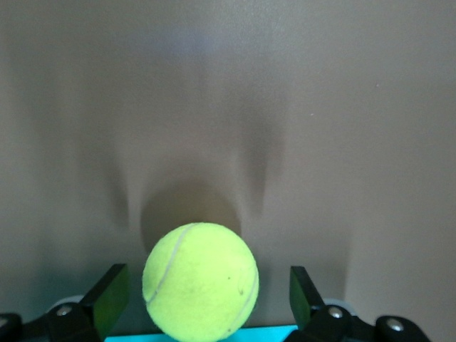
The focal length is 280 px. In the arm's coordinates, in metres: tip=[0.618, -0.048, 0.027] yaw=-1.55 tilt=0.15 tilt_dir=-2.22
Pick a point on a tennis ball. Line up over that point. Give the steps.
Tennis ball: at (200, 276)
Where the gripper would land: (211, 272)
Gap right in the image ≈ -0.007 m
Gap up in the image ≈ 0.010 m
Image right, in the arm's axes = (cos(yaw), sin(yaw)) = (cos(-1.55), sin(-1.55)) = (0.021, -1.000)
Image up, in the arm's axes = (-sin(yaw), cos(yaw)) = (1.000, 0.021)
Move = gap right × image right + gap up × image up = -0.007 × (0.021, -1.000) + 0.010 × (1.000, 0.021) = (0.010, 0.007) m
Target = tip + move = (0.618, -0.048) + (0.010, 0.007) = (0.628, -0.041) m
Distance to move = √(0.010² + 0.007²) = 0.012 m
Lined up before the move (within 0.02 m)? 0.012 < 0.02, so yes
